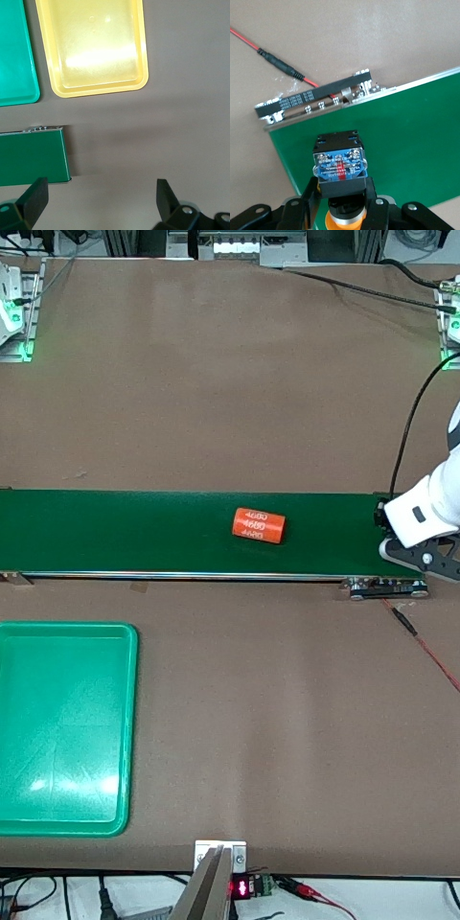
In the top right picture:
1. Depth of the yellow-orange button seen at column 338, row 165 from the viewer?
12.4 centimeters
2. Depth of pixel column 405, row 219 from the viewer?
10.3 centimeters
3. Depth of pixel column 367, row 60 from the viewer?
24.3 centimeters
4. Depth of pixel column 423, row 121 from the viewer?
19.1 centimeters
